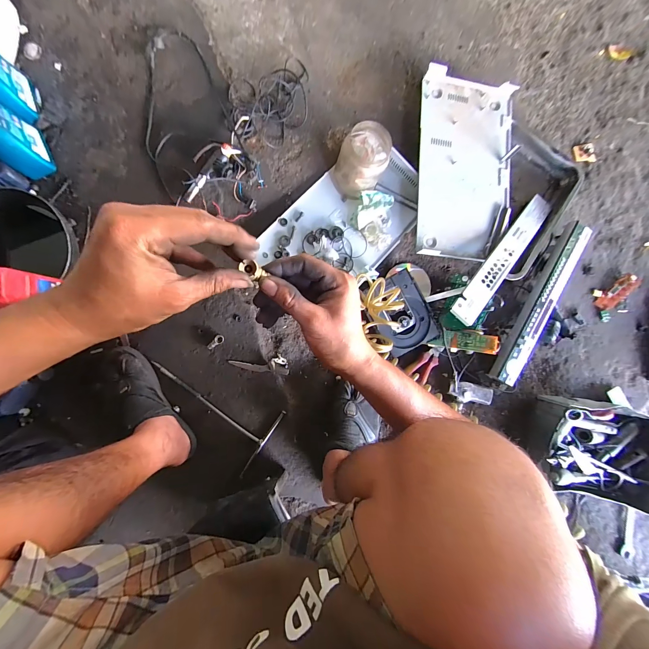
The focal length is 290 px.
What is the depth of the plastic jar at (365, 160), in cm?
62.5
